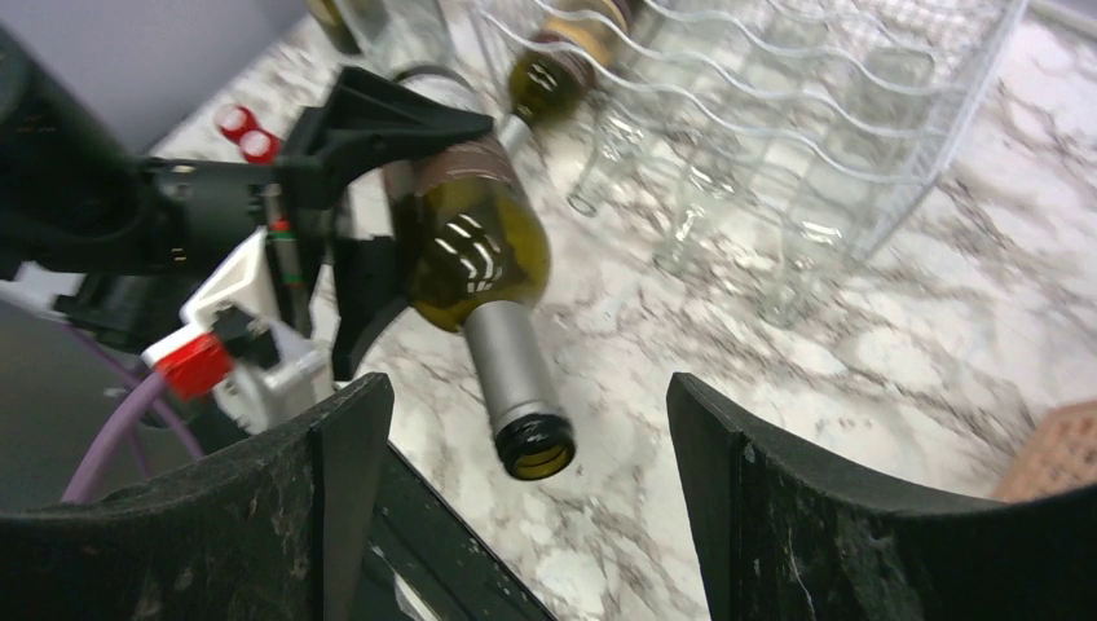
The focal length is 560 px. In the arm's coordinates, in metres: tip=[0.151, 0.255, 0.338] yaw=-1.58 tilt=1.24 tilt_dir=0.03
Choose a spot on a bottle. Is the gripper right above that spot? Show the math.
Bottle: at (472, 245)
Where the gripper would land: (557, 423)
Offset right in the picture ≈ -0.038 m
Offset up in the picture ≈ 0.082 m
Picture right, in the arm's axes = (cos(yaw), sin(yaw)) = (cos(-1.58), sin(-1.58)) = (-0.009, -1.000)
Picture up, in the arm's axes = (-sin(yaw), cos(yaw)) = (1.000, -0.009)
Move = offset right * picture right + offset up * picture up = -0.038 * (-0.009, -1.000) + 0.082 * (1.000, -0.009) = (0.082, 0.037) m
Target = tip + move = (0.151, 0.255) + (0.082, 0.037) = (0.233, 0.292) m
Distance to move = sqrt(0.082^2 + 0.037^2) = 0.090 m
Lined up (within 0.02 m)? 0.090 >= 0.02, so no
